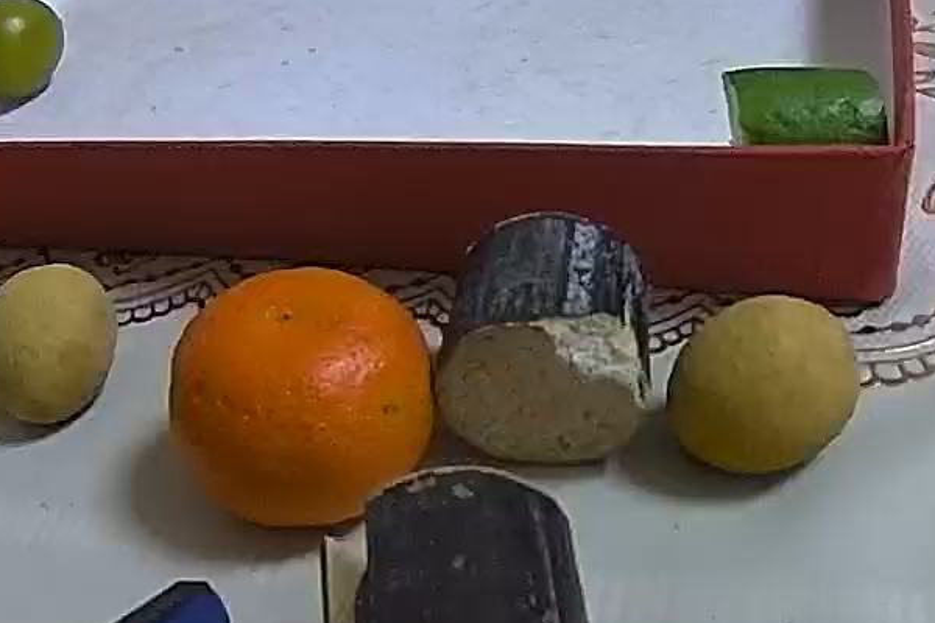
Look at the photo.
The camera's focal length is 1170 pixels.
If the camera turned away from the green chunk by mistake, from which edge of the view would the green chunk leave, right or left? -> right
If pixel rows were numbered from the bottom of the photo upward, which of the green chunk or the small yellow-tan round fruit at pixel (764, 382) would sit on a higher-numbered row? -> the green chunk
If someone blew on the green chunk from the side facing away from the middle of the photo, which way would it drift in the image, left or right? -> left
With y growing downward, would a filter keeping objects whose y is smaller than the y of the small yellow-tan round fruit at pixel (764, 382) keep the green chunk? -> yes
